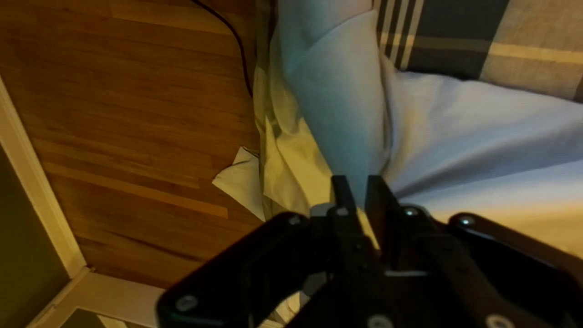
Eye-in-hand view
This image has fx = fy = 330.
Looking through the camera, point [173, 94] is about 1179 millimeters away.
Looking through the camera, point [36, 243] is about 1808 millimeters away.
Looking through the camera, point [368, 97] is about 214 millimeters away.
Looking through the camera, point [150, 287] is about 2035 millimeters away.
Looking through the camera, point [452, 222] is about 125 millimeters away.
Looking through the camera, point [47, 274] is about 1920 millimeters away.
